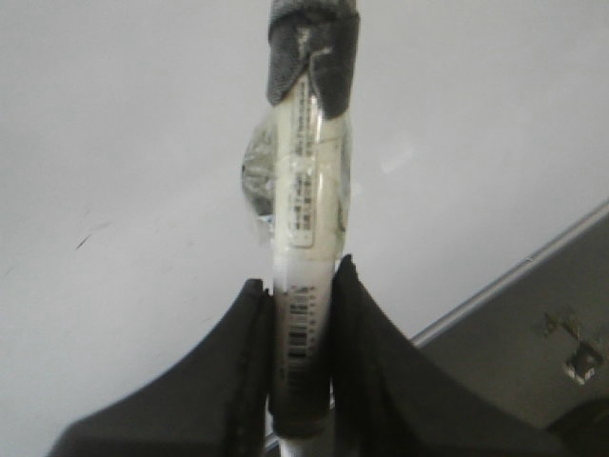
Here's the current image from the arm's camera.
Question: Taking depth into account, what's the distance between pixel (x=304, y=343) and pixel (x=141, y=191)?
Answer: 21.0 cm

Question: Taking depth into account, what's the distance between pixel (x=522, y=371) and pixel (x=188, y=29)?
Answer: 105.5 cm

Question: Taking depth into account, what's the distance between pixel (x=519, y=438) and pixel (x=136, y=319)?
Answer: 30.9 cm

